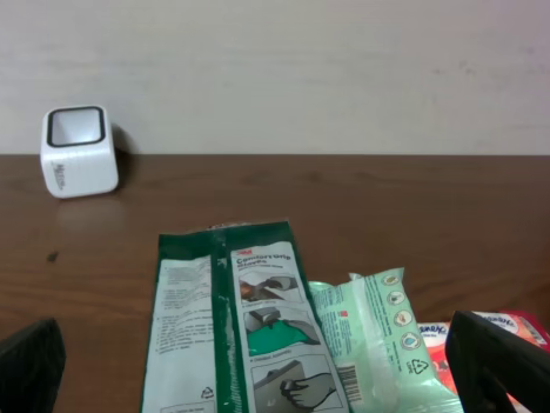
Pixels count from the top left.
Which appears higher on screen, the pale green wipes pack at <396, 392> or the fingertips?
the fingertips

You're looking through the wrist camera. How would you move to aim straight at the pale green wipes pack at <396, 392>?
right by 8.8 cm; down by 12.1 cm

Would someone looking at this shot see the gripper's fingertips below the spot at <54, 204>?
yes

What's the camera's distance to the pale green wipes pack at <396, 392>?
22.6 cm

